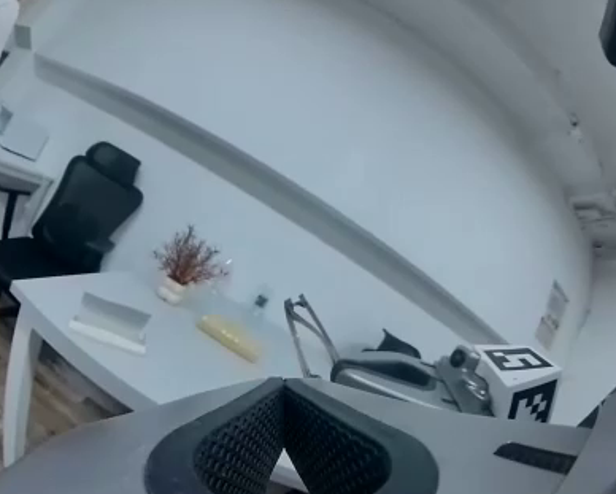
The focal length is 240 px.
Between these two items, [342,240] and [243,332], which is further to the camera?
[342,240]

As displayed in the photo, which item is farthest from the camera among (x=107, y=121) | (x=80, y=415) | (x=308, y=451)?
(x=107, y=121)

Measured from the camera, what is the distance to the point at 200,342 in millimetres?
615

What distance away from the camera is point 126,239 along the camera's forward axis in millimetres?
1169

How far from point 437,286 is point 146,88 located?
2.112m

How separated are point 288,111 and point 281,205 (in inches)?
20.70

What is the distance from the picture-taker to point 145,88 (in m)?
1.092

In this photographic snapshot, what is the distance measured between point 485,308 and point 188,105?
222.8 cm

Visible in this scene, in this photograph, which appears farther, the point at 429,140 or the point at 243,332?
the point at 429,140

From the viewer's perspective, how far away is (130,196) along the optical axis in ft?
3.733

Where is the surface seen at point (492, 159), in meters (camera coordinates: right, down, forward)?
(1.331, -0.633, 1.493)

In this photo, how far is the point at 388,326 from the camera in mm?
1450

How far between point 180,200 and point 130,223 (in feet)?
1.084

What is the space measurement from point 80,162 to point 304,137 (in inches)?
51.33

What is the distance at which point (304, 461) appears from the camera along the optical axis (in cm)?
8.2

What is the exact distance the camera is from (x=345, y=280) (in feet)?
4.620

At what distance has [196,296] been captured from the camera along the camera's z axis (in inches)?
38.48

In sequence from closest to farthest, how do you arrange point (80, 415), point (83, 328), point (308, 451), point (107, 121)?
point (308, 451), point (83, 328), point (80, 415), point (107, 121)

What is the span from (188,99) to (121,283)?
1090 mm

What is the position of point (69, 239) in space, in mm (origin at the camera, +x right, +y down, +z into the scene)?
(-1292, -66, 945)

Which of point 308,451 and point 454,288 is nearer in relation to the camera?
point 308,451

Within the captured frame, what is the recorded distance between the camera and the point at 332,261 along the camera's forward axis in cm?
139.9

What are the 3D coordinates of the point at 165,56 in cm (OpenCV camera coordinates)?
(-83.1, -120.2, 111.9)
